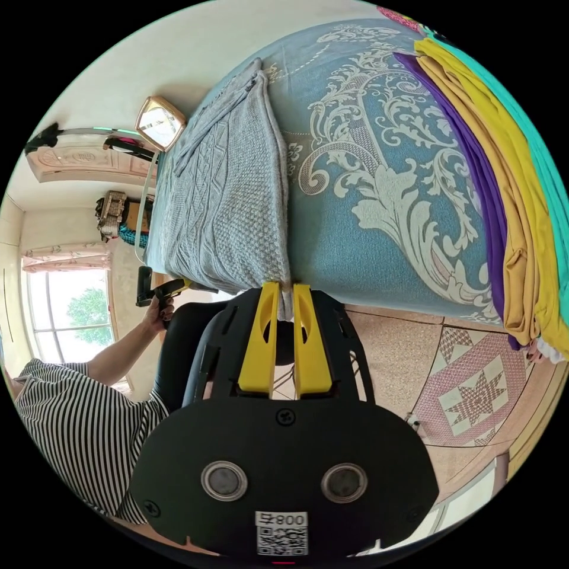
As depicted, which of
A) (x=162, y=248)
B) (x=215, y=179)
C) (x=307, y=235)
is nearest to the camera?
(x=307, y=235)

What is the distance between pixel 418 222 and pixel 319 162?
0.141 meters

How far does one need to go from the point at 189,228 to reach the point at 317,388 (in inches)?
17.03

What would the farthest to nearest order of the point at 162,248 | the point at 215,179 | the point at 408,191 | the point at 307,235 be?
the point at 162,248
the point at 215,179
the point at 307,235
the point at 408,191

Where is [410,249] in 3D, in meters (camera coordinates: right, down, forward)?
(0.110, -0.035, 0.121)

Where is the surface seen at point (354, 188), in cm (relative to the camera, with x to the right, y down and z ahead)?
(7.2, -10.7, 14.9)

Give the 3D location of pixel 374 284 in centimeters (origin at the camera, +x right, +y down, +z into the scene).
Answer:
(9.0, -0.5, 15.7)

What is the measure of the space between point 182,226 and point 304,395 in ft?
1.730

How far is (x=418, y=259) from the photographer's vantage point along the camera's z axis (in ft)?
0.386

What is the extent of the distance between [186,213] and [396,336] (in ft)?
3.122

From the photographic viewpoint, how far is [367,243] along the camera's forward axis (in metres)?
0.146

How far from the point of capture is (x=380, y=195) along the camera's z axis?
13.3 cm

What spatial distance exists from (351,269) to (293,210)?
106 mm

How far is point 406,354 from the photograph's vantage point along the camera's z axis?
0.616m

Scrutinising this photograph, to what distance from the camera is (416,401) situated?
1.822 feet

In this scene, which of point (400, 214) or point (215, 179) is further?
point (215, 179)

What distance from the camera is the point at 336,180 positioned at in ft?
0.530

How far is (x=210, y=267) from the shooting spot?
11.71 inches

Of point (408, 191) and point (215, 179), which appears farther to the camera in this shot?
point (215, 179)

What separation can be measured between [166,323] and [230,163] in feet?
1.567

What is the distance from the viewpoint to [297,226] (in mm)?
197

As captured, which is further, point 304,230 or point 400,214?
point 304,230

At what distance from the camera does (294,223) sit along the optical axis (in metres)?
0.199
